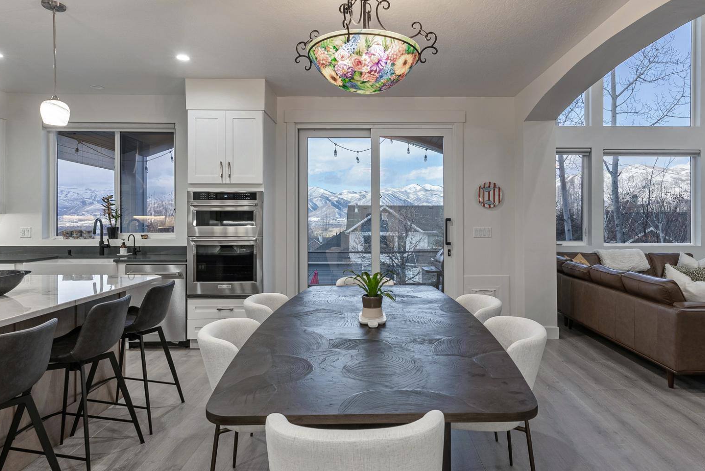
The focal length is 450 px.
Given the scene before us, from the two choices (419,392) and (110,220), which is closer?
(419,392)

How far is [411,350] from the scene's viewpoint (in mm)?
1820

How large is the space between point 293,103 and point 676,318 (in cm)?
409

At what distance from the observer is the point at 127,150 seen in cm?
515

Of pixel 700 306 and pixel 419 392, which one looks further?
pixel 700 306

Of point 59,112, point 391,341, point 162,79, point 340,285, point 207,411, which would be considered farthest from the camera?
point 162,79

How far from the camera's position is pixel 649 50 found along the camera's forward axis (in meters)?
6.39

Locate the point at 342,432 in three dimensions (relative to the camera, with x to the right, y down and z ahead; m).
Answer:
(-0.02, 0.48, 1.10)

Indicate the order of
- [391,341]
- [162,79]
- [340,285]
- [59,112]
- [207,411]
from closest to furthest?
1. [207,411]
2. [391,341]
3. [59,112]
4. [340,285]
5. [162,79]

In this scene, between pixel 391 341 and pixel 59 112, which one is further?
pixel 59 112

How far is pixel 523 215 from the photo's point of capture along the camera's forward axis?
4.75 m

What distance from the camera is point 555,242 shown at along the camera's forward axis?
4.83 m

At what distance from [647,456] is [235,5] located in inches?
140

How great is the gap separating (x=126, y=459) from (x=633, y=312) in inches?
154

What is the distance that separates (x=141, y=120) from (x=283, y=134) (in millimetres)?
1583

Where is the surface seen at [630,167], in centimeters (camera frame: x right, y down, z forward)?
(404, -98, 635)

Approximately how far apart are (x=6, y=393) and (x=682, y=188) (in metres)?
7.76

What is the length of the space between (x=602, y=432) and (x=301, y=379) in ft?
6.84

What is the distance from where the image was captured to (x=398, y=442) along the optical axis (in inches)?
42.1

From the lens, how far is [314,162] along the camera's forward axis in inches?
203

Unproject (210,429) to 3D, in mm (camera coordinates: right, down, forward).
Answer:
(-851, 1173, 2719)

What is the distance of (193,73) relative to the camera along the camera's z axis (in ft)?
13.9

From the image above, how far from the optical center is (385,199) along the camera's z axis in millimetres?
5149
